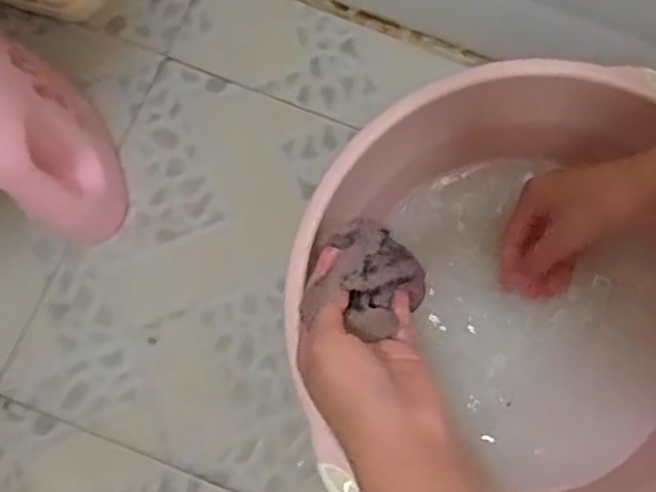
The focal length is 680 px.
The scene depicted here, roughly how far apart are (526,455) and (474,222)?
175 mm

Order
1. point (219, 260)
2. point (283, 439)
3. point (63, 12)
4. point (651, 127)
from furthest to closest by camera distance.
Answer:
point (63, 12), point (219, 260), point (283, 439), point (651, 127)

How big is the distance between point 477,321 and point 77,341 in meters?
0.31

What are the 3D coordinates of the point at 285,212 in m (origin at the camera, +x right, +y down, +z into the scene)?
(-0.032, -0.026, 0.555)

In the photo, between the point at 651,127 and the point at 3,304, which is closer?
the point at 651,127

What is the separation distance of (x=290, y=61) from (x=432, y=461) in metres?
0.38

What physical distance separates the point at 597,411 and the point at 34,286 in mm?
440

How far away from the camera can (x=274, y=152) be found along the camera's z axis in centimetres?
56.6

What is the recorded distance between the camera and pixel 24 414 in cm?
54.7

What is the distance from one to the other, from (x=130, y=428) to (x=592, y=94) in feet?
1.35

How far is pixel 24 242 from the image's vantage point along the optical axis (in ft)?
1.92

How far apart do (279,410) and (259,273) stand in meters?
0.11

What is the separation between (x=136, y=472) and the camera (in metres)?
0.52

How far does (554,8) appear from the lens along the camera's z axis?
459 millimetres

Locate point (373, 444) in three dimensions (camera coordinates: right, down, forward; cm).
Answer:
(2.3, 9.7, 32.4)

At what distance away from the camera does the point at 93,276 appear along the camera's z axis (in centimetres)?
56.6

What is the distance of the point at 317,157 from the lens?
560 mm

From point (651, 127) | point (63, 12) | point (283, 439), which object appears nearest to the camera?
point (651, 127)

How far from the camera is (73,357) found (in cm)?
55.3

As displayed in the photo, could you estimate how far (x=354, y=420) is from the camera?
1.091 feet

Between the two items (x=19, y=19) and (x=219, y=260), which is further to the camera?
(x=19, y=19)

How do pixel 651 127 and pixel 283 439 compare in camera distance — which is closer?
pixel 651 127

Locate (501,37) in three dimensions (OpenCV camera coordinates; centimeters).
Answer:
(13.6, -16.2, 51.8)
